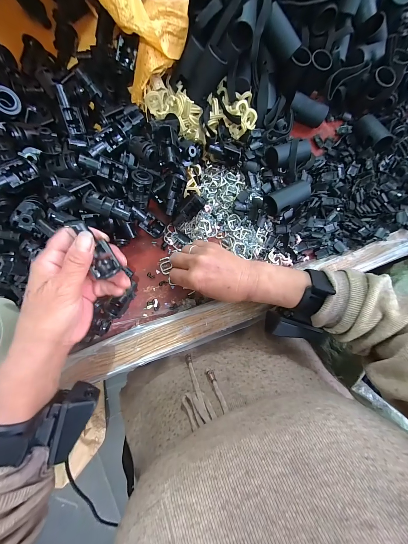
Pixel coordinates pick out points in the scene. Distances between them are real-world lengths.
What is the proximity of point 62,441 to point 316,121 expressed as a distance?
0.532 metres

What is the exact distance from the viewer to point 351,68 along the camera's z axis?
29.7 cm

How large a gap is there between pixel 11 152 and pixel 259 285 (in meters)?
0.331

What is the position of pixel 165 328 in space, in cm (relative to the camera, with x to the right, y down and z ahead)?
(-5.2, 7.7, 28.7)

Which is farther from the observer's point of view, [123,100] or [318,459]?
[123,100]

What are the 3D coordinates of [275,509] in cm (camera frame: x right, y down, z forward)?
(4.6, 15.4, 13.6)

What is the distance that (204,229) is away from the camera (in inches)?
12.43

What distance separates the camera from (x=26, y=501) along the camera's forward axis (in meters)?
0.178

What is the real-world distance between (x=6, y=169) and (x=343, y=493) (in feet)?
1.329

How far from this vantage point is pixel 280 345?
31.4 cm

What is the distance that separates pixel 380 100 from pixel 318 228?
0.246 meters

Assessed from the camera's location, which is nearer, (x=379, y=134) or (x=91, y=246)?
(x=91, y=246)

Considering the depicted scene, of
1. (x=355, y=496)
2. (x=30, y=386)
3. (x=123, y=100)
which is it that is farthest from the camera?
(x=123, y=100)

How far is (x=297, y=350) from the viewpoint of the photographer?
31.9 centimetres

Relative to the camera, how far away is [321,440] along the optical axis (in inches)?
6.24

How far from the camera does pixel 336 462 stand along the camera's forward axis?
0.481ft

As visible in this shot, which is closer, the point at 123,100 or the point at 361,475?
the point at 361,475

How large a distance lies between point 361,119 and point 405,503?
466 millimetres

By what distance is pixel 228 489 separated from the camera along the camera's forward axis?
14.9 cm

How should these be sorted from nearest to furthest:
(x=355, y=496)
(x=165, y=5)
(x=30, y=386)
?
(x=355, y=496)
(x=30, y=386)
(x=165, y=5)

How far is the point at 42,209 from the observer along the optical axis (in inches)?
9.72

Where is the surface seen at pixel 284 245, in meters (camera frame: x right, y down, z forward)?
(0.124, -0.041, 0.324)

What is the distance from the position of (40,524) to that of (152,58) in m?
0.511
